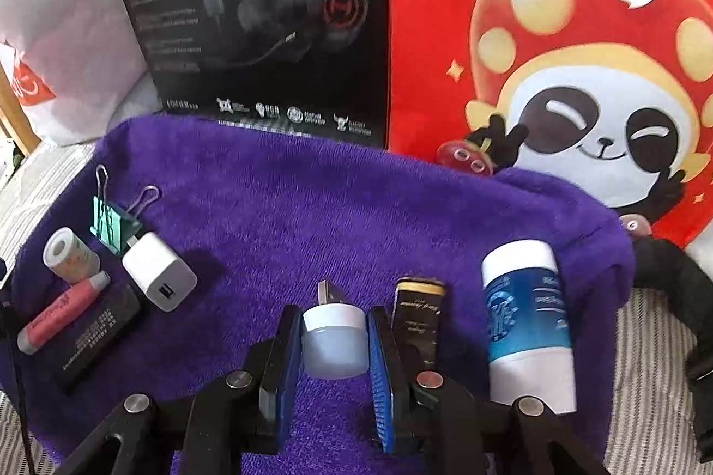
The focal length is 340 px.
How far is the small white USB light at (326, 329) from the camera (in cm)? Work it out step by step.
Actual size ≈ 2.1 cm
Edges: (302, 331), (367, 328)
Size in the image = √((367 − 302)² + (331 − 328)²) = 65 px
Depth = focal length × actual size / size in the image = 340 × 2.1 / 65 = 11.0 cm
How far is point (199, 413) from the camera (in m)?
0.060
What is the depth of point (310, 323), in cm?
10.5
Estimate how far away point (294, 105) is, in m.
0.216
